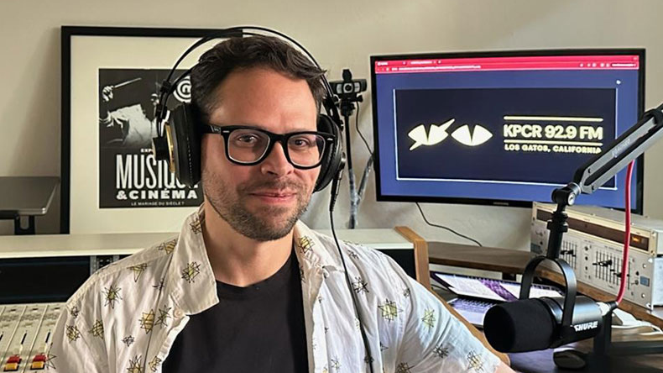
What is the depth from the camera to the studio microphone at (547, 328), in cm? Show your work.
Edges: (483, 329), (611, 309)
Real span parallel to the image plane ≈ 17.0 cm
Span in the image = √((611 − 483)² + (329 − 309)²) = 130 px
Focal length ≈ 730 px
Depth = focal length × real span ÷ span in the image = 730 × 17.0 ÷ 130 = 95.5 cm
